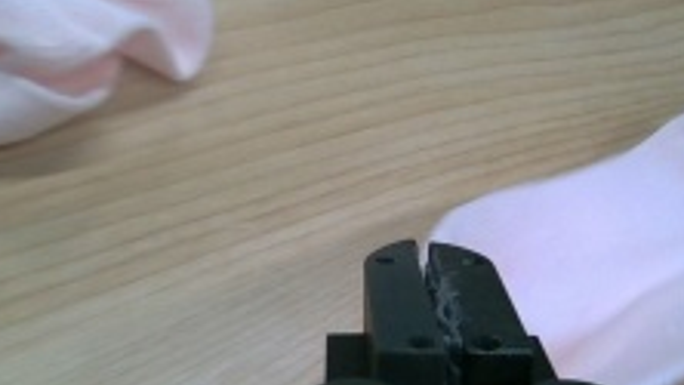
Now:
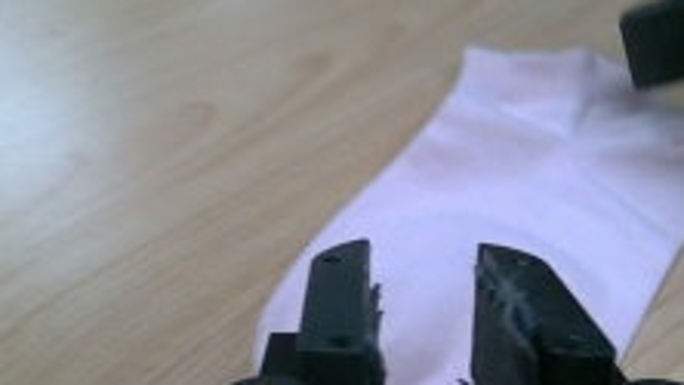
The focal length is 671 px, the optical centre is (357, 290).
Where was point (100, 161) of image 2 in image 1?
out of view
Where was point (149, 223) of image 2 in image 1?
out of view
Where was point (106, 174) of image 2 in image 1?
out of view
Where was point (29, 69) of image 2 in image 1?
out of view
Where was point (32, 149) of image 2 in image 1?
out of view
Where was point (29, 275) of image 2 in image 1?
out of view
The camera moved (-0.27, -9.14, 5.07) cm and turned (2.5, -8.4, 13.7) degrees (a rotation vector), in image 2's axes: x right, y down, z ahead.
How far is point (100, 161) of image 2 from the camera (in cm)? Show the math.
Match in image 1: out of view, so can't triangulate
Estimated depth ≈ 18.8 cm
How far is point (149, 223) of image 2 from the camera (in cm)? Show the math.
Match in image 1: out of view, so can't triangulate
Estimated depth ≈ 17.6 cm
